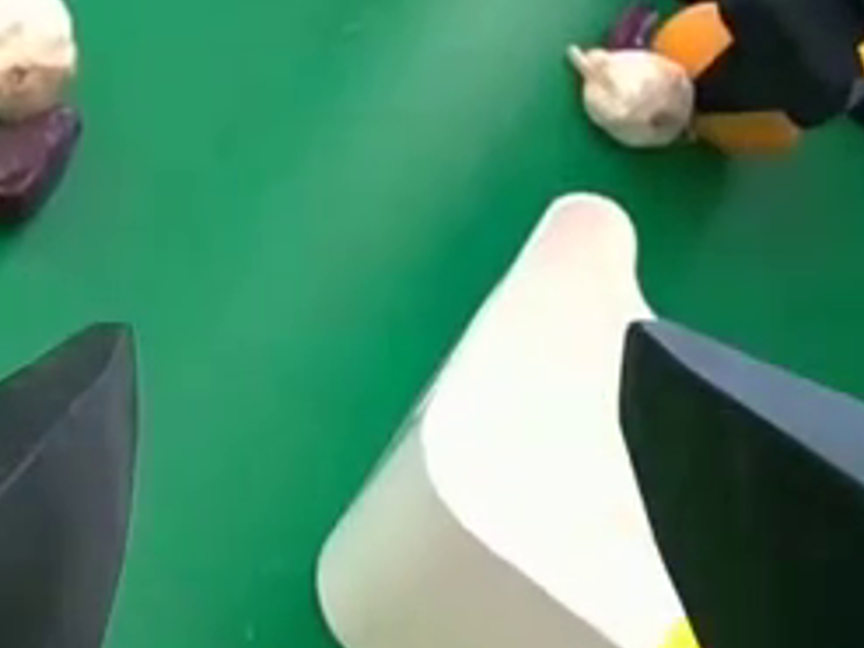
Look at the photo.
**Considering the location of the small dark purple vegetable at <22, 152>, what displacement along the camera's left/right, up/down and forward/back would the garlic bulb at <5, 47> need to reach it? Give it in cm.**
right 0.7cm; down 3.3cm; back 0.8cm

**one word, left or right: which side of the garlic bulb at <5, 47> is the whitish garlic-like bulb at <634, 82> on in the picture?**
right

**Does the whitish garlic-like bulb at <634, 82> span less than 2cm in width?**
no

